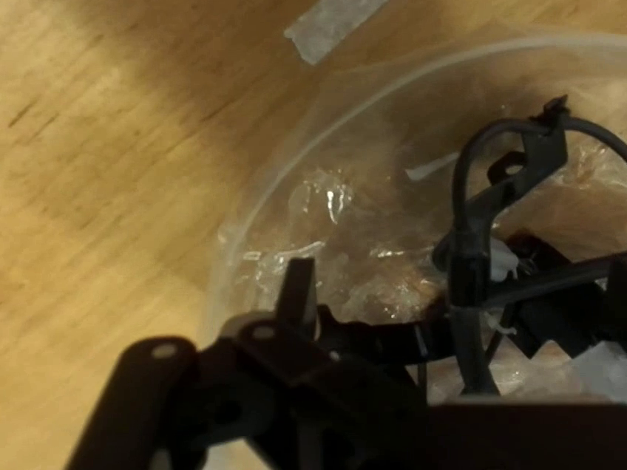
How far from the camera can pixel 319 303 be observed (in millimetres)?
214

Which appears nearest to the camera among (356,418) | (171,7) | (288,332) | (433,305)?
(356,418)

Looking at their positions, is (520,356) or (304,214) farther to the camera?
(520,356)

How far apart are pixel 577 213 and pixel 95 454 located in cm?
18.9

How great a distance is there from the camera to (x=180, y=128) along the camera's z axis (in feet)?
0.584

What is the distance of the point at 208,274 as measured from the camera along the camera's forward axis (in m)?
0.207

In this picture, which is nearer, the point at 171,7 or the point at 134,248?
the point at 171,7

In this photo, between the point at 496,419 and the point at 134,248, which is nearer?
the point at 496,419

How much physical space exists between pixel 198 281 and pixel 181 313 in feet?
0.054

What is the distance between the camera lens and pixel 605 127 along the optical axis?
18.9cm

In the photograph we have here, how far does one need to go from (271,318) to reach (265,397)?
0.66 inches

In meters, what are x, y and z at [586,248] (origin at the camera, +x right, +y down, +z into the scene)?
(0.112, 0.006, 0.213)

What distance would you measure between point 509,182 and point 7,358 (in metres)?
0.194

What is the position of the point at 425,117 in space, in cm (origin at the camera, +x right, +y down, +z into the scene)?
(3.8, -4.0, 18.2)

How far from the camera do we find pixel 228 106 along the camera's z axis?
175 mm

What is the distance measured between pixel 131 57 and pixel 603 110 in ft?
0.522

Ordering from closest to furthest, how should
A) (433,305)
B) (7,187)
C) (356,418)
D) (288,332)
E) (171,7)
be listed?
(356,418) < (288,332) < (171,7) < (7,187) < (433,305)

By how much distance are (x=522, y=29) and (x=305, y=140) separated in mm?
80

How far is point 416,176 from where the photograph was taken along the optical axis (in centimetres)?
19.3

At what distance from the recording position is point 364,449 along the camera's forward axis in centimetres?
8.1

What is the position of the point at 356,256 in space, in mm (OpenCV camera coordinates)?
(17, 8, 207)

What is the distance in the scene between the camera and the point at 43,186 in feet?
0.603

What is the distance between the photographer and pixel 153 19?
0.161m
